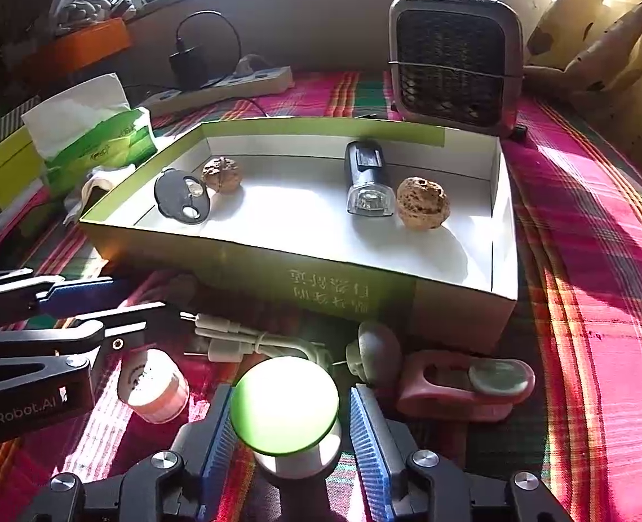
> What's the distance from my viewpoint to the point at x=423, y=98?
27.4 cm
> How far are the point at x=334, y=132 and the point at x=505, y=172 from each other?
12.6 cm
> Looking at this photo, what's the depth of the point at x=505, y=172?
16.7 cm
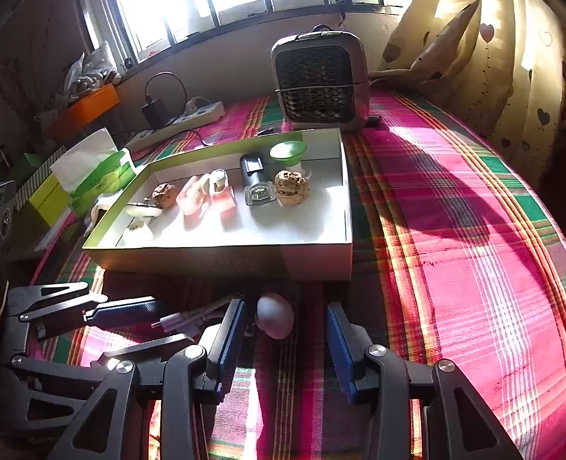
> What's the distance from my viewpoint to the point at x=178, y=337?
11.0 cm
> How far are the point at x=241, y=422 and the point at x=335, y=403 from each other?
5.0 cm
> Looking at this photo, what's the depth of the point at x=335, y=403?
9.3 cm
